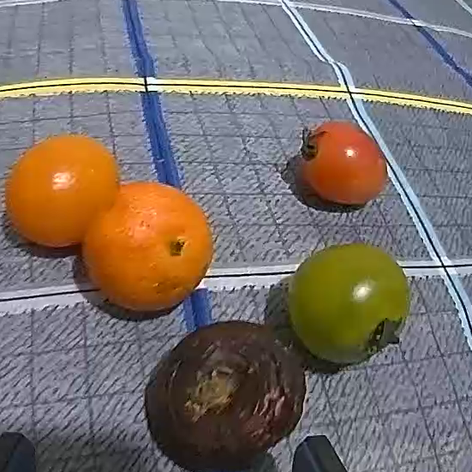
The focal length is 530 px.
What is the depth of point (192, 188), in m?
0.194
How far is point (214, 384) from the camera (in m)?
0.128
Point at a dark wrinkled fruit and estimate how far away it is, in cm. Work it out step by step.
Pixel: (228, 392)
Edges: (175, 346), (269, 447)
Apparent span = √((269 − 175)² + (447 − 346)²) = 138 px
Real span ≈ 3.5 cm
Distance from the camera = focal length × real span ÷ apparent span = 530 × 3.5 ÷ 138 = 13.4 cm
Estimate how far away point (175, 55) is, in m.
0.246
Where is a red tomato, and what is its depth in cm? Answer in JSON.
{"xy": [342, 160], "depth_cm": 17.8}
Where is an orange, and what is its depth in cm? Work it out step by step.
Pixel: (147, 253)
Edges: (108, 299), (190, 198)
Apparent span = √((190 − 108)² + (299 − 198)²) = 130 px
Real span ≈ 3.7 cm
Distance from the camera = focal length × real span ÷ apparent span = 530 × 3.7 ÷ 130 = 15.1 cm
